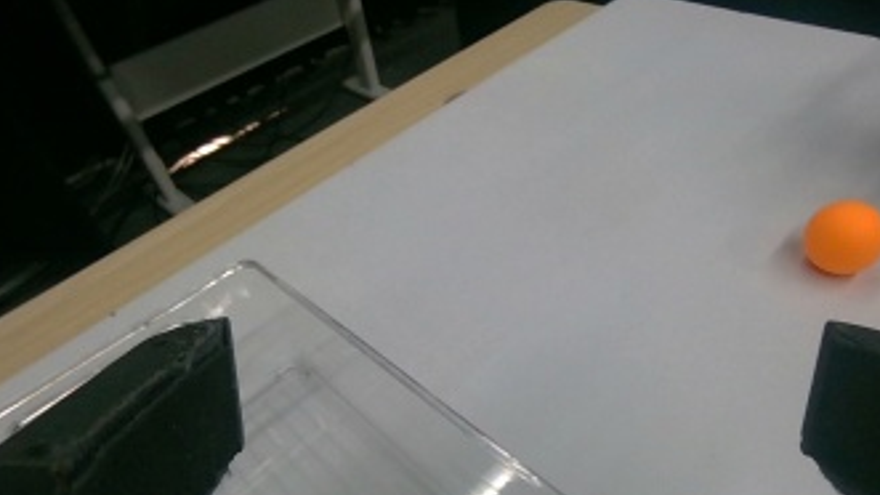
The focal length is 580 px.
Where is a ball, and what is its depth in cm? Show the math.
Pixel: (849, 235)
Endpoints: (845, 200), (845, 278)
Size in pixels = 278 - 200 = 78 px
Physical size ≈ 4.2 cm
Depth = focal length × physical size / size in pixels = 580 × 4.2 / 78 = 31.2 cm
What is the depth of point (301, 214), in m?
0.422
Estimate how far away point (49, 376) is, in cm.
33.8
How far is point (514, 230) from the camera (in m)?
0.385
